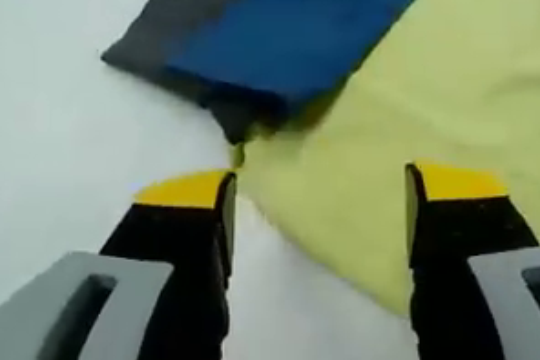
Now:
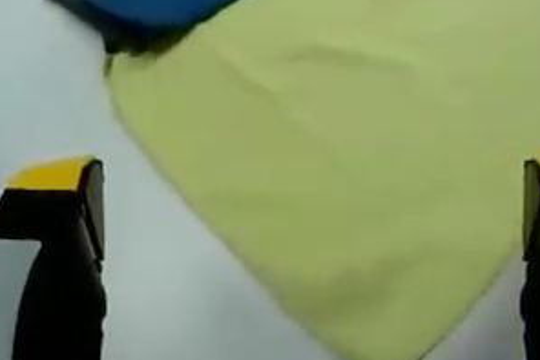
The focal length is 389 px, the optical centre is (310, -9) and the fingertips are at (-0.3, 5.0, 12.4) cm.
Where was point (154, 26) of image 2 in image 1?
[293, 92]
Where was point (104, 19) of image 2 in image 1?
[210, 91]
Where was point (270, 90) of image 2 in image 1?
[489, 149]
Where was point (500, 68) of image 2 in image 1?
out of view
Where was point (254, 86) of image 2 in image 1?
[465, 149]
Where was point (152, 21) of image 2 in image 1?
[286, 84]
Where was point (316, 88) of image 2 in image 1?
out of view
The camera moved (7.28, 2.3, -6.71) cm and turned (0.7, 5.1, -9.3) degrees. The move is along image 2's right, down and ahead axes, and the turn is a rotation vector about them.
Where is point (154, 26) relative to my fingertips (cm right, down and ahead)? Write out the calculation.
In image 1: (293, 92)
Lens distortion: too large to triangulate
Depth by eye ~ 24.5 cm
Right of the camera ~ -10.5 cm
Down from the camera ~ 2.3 cm
From the fingertips = (right, down, depth) - fingertips = (-10.5, 2.3, 24.5) - (-0.3, 5.0, 12.4) = (-10.2, -2.7, 12.1) cm
Would closing now pinch that exact spot? no
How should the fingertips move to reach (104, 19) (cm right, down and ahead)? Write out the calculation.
In image 1: (210, 91)
Lens distortion: large, but it has little effect on this depth
With the camera's turn undone = (210, 91) rotated by (-0.7, -5.1, 9.3) degrees = (156, 78)
Disparity in y = 78 - 19 = 59 px
Pixels from centre = 78 - (-9) = 87 px
Depth = (focal length * move down - pixels from centre * move ahead) / disparity = (389 * 2.3 - 87 * (-6.71)) / 59 = (894.7 - (-583.77)) / 59 = 1478.47 / 59 = 25.1 cm
Right of the camera ~ -14.8 cm
Down from the camera ~ 2.0 cm
From the fingertips = (right, down, depth) - fingertips = (-14.8, 2.0, 25.1) - (-0.3, 5.0, 12.4) = (-14.5, -3.0, 12.7) cm
Would closing now pinch that exact spot? no
